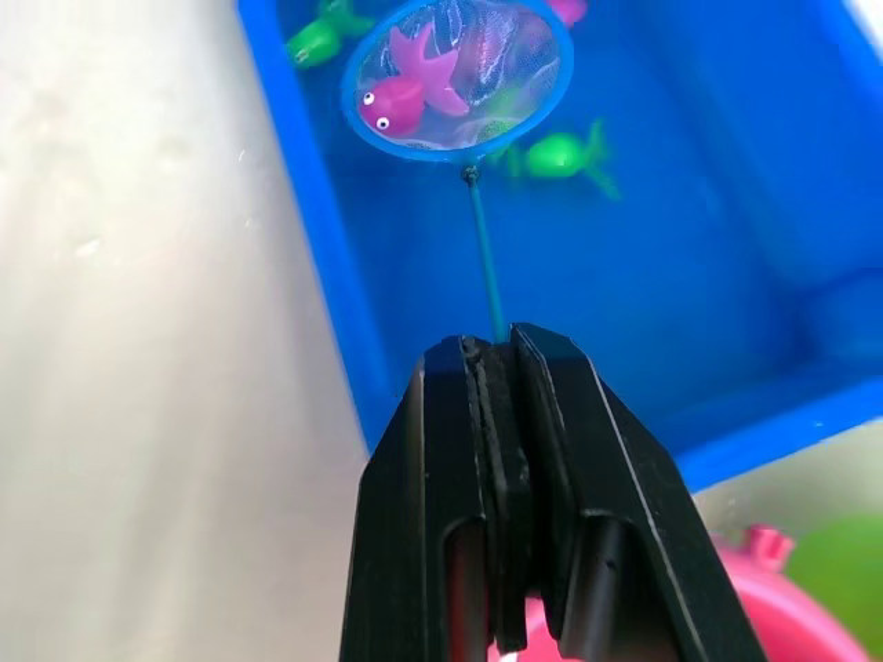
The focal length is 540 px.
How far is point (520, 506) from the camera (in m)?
0.06
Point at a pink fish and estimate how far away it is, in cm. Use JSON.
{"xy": [391, 109], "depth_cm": 17.6}
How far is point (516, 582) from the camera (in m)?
0.06
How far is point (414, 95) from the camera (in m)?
0.18
